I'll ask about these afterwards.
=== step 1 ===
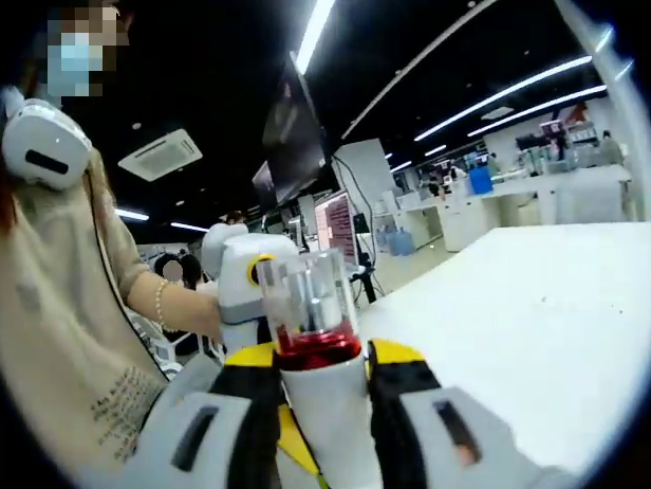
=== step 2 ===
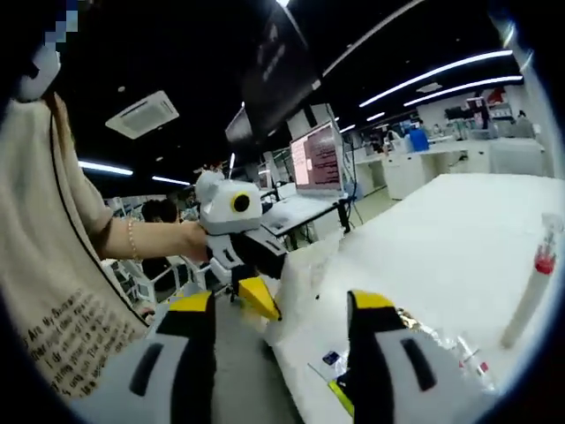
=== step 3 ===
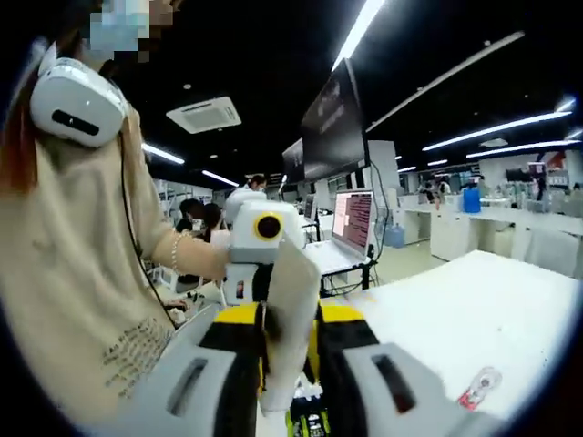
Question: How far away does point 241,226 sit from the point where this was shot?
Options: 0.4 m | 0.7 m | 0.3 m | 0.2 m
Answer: 0.2 m

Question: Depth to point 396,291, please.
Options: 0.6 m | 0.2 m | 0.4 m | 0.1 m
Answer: 0.6 m

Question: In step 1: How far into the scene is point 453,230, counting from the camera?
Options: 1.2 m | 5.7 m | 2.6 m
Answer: 2.6 m

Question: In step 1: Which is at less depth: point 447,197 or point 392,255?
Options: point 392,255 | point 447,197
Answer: point 447,197

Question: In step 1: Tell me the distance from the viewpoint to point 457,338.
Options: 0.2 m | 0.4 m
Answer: 0.4 m

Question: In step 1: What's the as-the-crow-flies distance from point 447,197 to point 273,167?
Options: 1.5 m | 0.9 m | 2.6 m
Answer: 2.6 m

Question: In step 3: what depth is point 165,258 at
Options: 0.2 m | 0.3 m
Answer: 0.3 m

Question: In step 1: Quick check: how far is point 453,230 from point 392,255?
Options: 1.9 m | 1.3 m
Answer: 1.3 m

